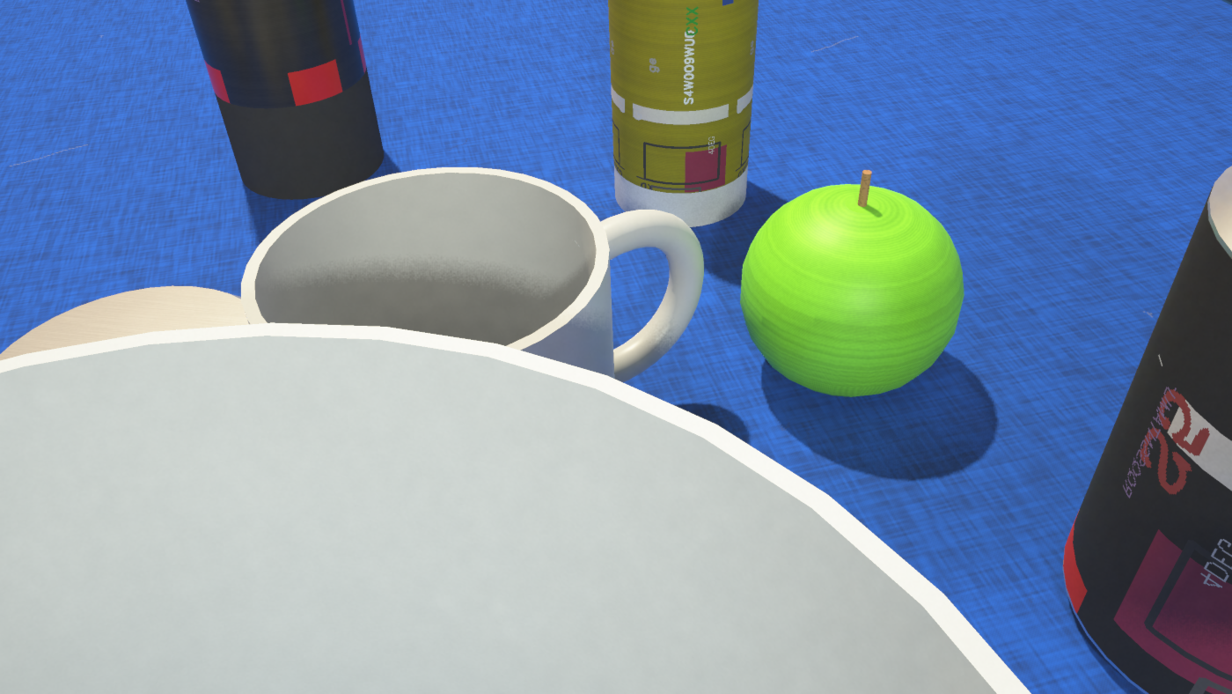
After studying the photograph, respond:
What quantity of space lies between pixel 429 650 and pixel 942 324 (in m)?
0.161

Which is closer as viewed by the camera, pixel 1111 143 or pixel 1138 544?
pixel 1138 544

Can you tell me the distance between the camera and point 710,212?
370 millimetres

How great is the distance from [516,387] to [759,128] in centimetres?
32.0

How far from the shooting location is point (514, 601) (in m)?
0.173

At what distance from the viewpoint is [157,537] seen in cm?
16.4

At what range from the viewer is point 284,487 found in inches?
6.39

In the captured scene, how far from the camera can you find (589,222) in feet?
0.776

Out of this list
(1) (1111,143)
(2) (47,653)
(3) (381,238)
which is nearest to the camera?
(2) (47,653)

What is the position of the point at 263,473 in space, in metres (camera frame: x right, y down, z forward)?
(-0.058, 0.021, 0.160)

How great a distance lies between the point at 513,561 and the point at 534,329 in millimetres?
127

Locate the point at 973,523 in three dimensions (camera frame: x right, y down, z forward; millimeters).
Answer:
(94, 47, 258)

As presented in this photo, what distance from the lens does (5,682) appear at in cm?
16.7

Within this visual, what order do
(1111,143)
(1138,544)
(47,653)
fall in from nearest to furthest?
1. (47,653)
2. (1138,544)
3. (1111,143)

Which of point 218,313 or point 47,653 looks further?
point 218,313

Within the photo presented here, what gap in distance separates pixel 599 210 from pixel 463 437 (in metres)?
0.244

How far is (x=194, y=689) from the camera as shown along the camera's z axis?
0.189m

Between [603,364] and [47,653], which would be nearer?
[47,653]

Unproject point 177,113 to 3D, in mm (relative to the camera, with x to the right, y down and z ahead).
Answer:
(-207, -110, 461)

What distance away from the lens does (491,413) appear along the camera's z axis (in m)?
0.145

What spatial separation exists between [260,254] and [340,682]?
0.099m

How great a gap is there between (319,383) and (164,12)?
19.90 inches

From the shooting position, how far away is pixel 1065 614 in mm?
236
